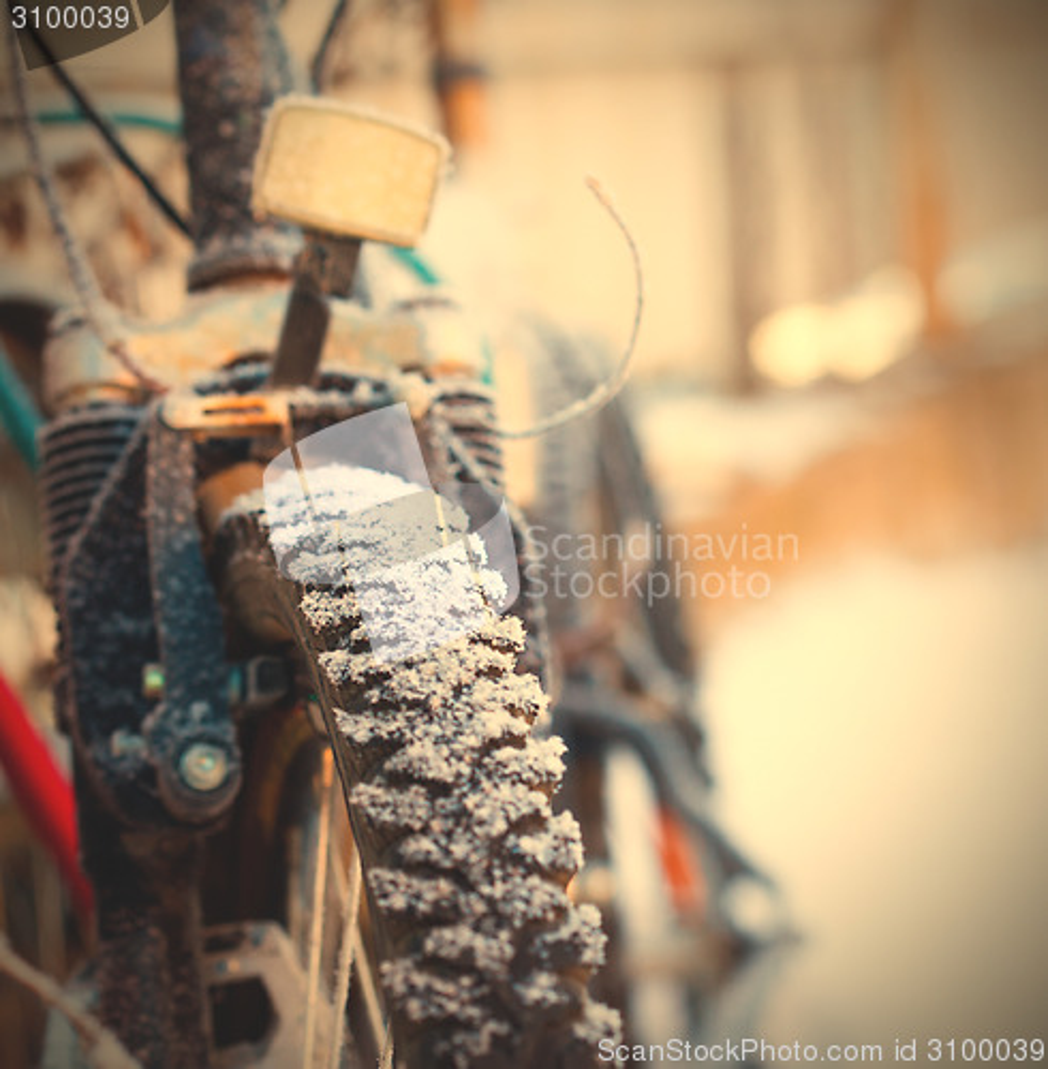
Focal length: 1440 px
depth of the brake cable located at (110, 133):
0.558 m
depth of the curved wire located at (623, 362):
0.460 m
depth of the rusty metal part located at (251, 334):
0.479 m
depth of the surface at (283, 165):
0.409 m
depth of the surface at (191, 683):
0.424 m
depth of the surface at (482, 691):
0.357 m
